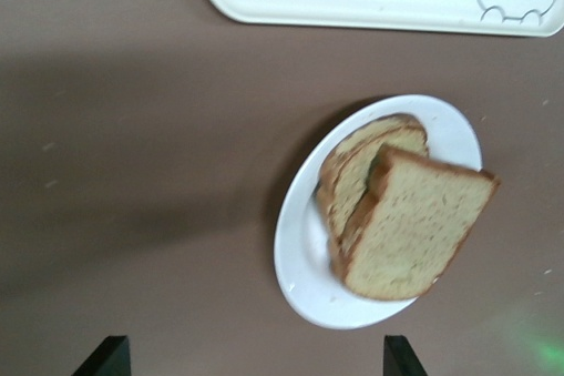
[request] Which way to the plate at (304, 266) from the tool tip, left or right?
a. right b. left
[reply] a.
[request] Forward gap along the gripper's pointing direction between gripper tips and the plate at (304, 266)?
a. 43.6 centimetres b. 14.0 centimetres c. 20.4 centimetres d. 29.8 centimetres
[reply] c.
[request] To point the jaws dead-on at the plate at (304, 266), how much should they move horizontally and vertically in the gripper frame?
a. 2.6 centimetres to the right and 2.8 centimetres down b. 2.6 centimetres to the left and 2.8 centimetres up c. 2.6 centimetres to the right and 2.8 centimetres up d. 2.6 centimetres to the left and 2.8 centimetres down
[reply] a.
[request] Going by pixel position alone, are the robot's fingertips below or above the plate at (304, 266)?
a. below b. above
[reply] a.
